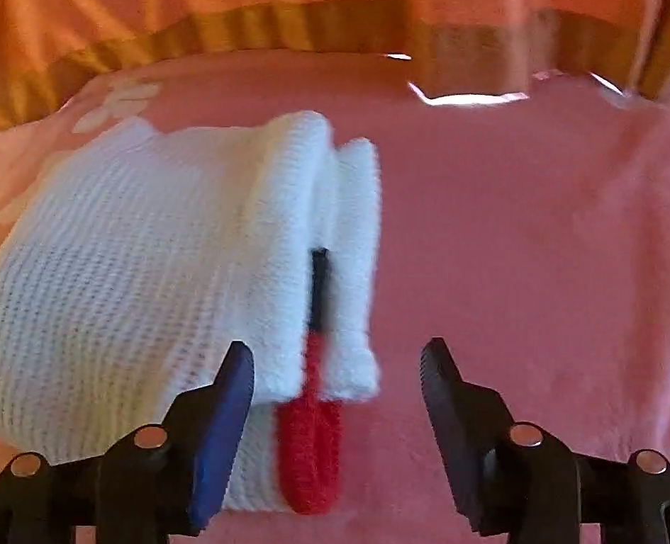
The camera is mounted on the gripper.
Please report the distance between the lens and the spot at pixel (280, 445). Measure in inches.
It's roughly 6.5 inches from the lens.
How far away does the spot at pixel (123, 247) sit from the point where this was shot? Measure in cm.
Maybe 20.7 centimetres.
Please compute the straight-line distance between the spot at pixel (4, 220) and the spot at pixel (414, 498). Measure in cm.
That's roughly 43.6 centimetres.
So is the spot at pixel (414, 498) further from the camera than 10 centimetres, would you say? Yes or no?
yes
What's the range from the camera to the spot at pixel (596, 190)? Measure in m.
Roughly 0.271 metres.
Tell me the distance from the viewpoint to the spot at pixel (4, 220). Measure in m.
The depth is 0.350 metres.
